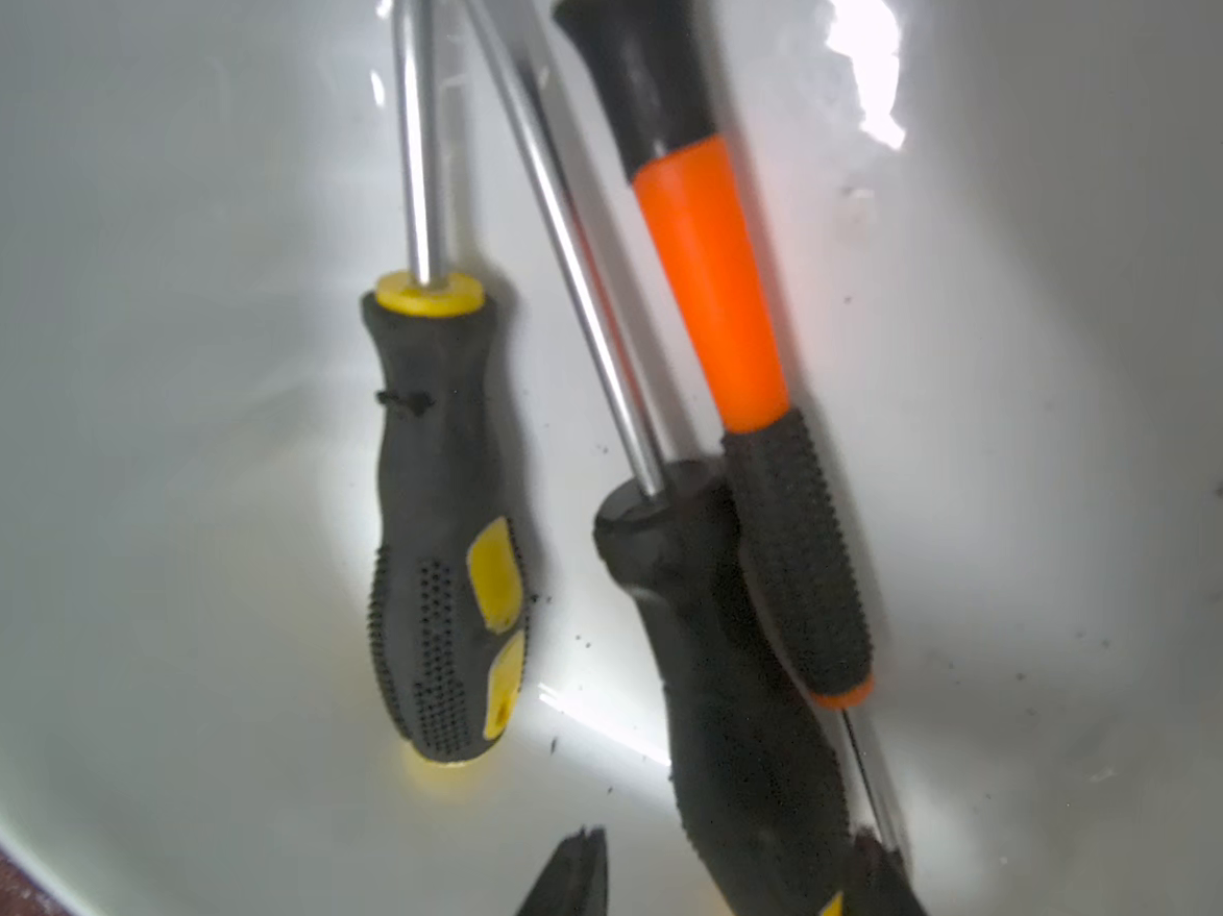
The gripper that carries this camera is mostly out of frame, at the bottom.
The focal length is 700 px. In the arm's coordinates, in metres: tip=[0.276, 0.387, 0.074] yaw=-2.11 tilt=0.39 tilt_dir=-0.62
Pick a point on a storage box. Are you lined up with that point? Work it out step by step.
Storage box: pixel (55, 180)
Where the gripper would land: (716, 795)
Offset right in the picture ~ -0.077 m
Offset up in the picture ~ 0.082 m
Picture right, in the arm's axes = (cos(yaw), sin(yaw)) = (cos(-2.11), sin(-2.11)) = (-0.513, -0.858)
Picture up, in the arm's axes = (-sin(yaw), cos(yaw)) = (0.858, -0.513)
Move = offset right * picture right + offset up * picture up = -0.077 * (-0.513, -0.858) + 0.082 * (0.858, -0.513) = (0.110, 0.024) m
New position = tip + move = (0.276, 0.387) + (0.110, 0.024) = (0.386, 0.411) m
Distance to move = sqrt(0.110**2 + 0.024**2) = 0.113 m
Lined up (within 0.02 m)? 0.113 >= 0.02, so no
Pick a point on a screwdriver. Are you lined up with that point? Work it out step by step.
Screwdriver: pixel (728, 701)
Where the gripper would land: (716, 795)
Offset right in the picture ~ 0.002 m
Offset up in the picture ~ 0.016 m
Picture right, in the arm's axes = (cos(yaw), sin(yaw)) = (cos(-2.11), sin(-2.11)) = (-0.513, -0.858)
Picture up, in the arm's axes = (-sin(yaw), cos(yaw)) = (0.858, -0.513)
Move = offset right * picture right + offset up * picture up = 0.002 * (-0.513, -0.858) + 0.016 * (0.858, -0.513) = (0.013, -0.010) m
New position = tip + move = (0.276, 0.387) + (0.013, -0.010) = (0.289, 0.377) m
Distance to move = sqrt(0.013**2 + (-0.010)**2) = 0.016 m
Lined up (within 0.02 m)? 0.016 < 0.02, so yes
